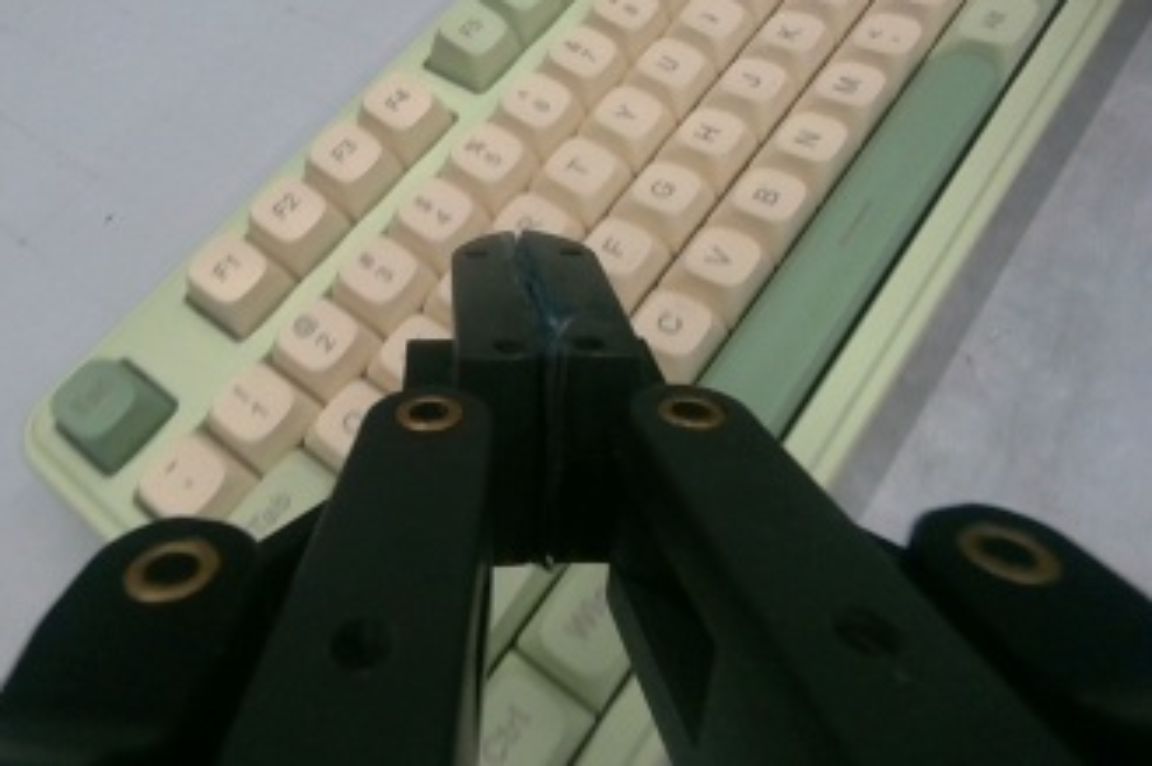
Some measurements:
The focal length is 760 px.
Can you estimate how wide the Ctrl key located at [113, 407] actually is? No need to be exact. Tell me briefly.

2 cm or so.

